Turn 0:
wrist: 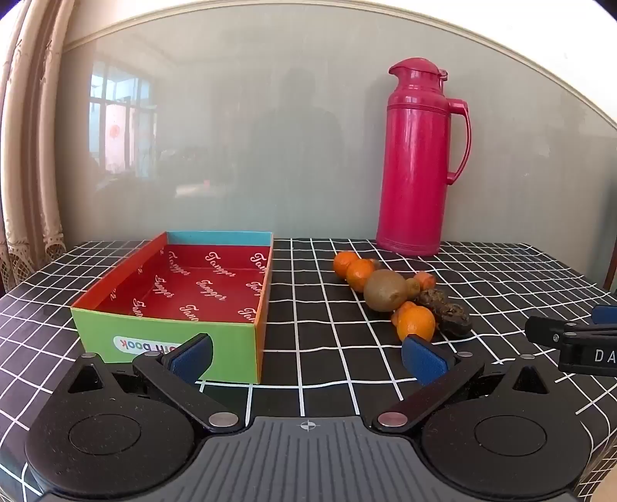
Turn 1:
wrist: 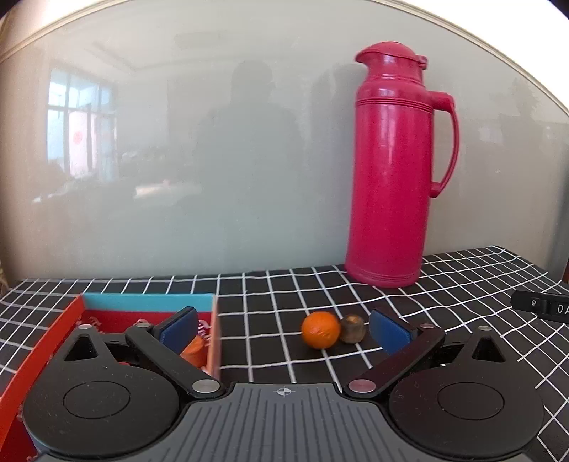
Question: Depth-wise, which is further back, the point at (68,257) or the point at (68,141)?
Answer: the point at (68,257)

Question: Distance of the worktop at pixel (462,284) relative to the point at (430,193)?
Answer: 17.0 cm

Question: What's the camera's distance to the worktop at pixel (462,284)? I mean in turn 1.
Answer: 38.0 cm

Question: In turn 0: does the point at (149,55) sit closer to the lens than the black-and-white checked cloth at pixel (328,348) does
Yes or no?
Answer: no

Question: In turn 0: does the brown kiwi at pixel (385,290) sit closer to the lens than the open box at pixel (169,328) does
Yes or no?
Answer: no

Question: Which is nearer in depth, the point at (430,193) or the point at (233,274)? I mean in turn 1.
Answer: the point at (430,193)

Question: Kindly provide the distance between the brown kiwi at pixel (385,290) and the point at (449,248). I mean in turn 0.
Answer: 35.7 cm

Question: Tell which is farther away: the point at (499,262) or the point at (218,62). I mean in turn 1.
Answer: the point at (499,262)

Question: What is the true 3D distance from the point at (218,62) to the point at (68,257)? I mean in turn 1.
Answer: 46.8 cm

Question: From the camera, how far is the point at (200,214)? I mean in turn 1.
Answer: 43.2 cm

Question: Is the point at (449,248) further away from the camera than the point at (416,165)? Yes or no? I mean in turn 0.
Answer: yes

